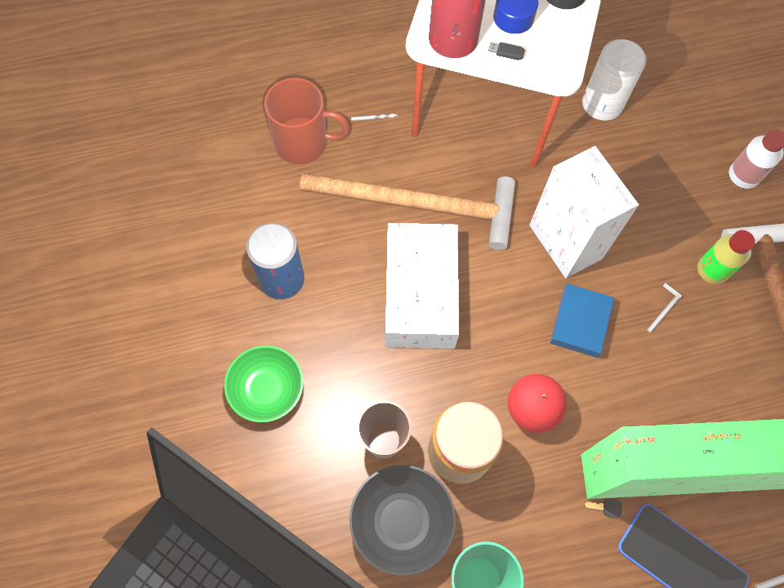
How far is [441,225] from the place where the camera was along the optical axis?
1.089m

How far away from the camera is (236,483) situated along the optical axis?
3.355 ft

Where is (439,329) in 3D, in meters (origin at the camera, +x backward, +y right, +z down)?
(-1.034, 0.064, 0.047)

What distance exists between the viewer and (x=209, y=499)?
0.871 m

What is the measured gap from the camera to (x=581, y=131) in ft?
4.022

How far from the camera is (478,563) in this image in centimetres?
98.8

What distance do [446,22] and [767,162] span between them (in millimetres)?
528

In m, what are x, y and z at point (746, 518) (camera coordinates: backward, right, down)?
(-1.017, 0.466, 0.296)

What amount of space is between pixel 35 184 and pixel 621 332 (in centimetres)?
90.1

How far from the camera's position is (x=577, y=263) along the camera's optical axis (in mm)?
1090

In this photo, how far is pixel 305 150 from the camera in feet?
3.816

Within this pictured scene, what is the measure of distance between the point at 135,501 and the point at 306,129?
1.842 ft

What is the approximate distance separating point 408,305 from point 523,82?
1.077 ft

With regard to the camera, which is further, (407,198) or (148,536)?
(407,198)

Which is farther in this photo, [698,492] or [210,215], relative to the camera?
[210,215]

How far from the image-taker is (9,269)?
112.6 centimetres

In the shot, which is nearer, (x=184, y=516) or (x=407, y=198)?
(x=184, y=516)
